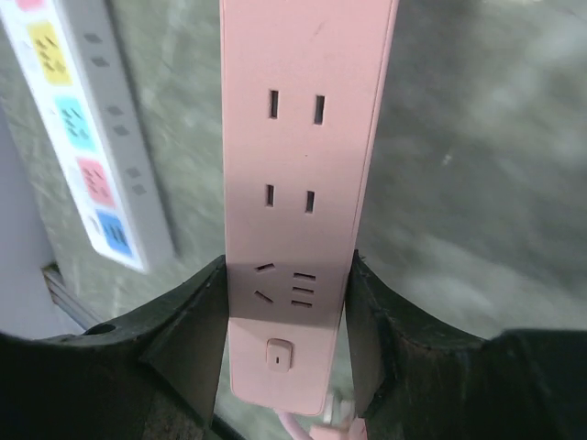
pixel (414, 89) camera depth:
5.5 inches
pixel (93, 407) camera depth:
2.1 inches
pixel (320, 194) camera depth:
4.3 inches
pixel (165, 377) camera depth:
2.9 inches
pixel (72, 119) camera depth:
9.4 inches
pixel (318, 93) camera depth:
3.7 inches
